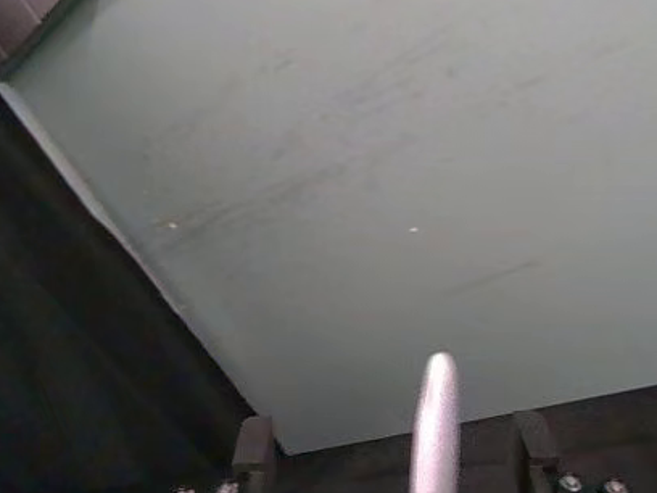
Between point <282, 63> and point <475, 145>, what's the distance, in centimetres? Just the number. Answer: 23
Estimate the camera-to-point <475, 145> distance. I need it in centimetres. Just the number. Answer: 64
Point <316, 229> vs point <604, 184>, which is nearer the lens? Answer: point <604, 184>
